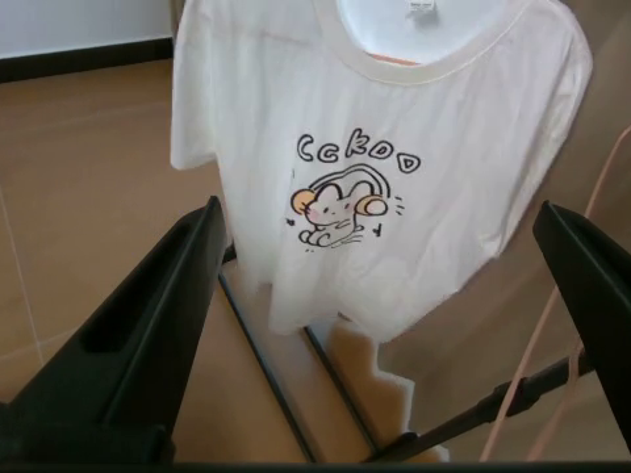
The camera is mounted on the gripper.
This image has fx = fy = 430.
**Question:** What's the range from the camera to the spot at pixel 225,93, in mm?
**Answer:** 525 mm.

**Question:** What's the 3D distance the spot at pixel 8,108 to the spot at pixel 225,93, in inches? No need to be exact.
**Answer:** 56 in.

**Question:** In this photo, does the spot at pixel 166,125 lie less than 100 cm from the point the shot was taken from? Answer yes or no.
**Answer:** No.

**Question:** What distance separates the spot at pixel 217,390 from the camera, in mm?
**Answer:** 1145 mm.

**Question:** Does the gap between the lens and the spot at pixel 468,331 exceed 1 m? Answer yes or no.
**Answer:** No.

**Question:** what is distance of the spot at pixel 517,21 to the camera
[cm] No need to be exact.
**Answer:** 37 cm.

